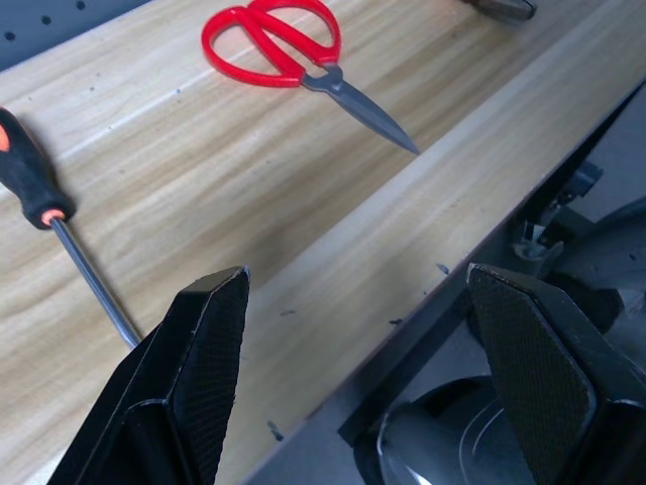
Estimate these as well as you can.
Estimate how far from the lens point (601, 354) is. Roughly is fine.
Answer: 0.06m.
Report the depth value at point (276, 92). Roughly is fine.
Answer: 0.25m.
I want to know how far point (357, 254) is from the camera. Roughly is fine.
Answer: 0.20m.
What is the distance between the camera and point (197, 141)? Roughly is fine.
Answer: 0.23m.
